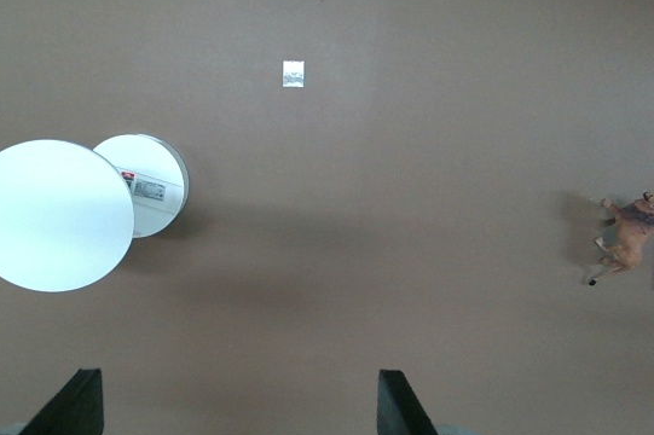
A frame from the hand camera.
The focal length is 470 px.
What do the fingertips have to move, sideways, up/down and forward/back, to reach the white stand near x=152, y=168? In cm, please. A rough figure will do. Digits only. Positive means right and down and forward.
=> [-12, -7, +37]
